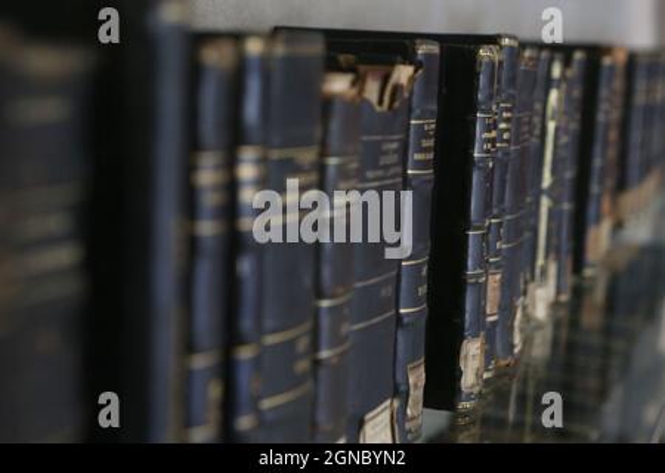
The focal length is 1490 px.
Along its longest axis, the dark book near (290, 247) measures 24.0 cm.
